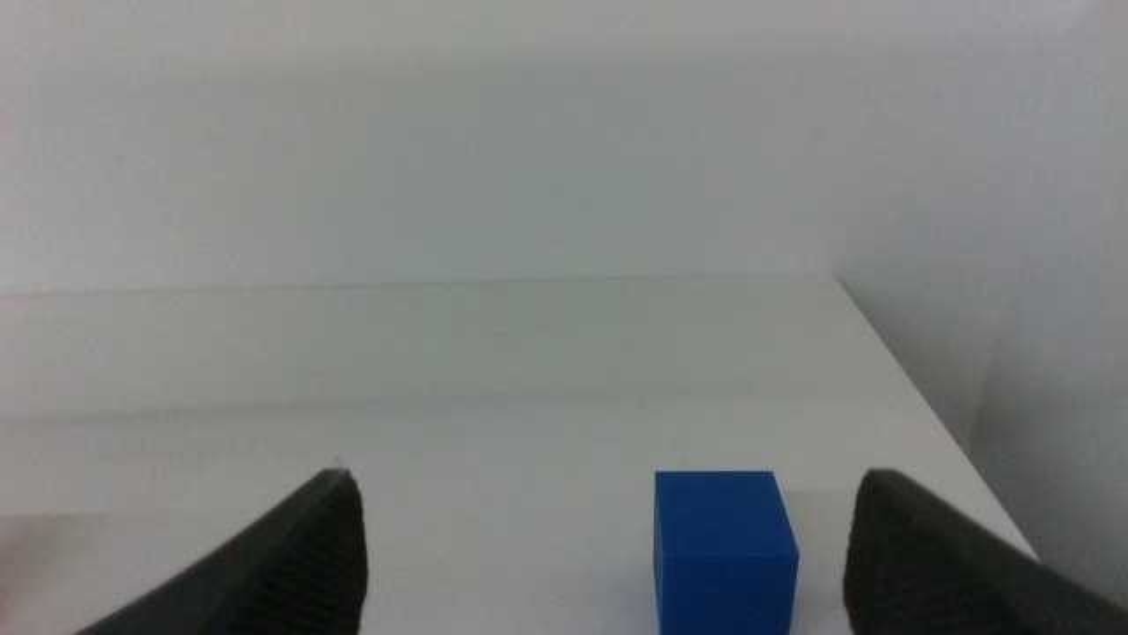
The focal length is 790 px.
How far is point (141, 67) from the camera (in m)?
0.576
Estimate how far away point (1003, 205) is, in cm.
61.8
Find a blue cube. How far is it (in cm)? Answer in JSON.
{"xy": [723, 547], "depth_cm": 29.7}
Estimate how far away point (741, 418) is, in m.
0.465
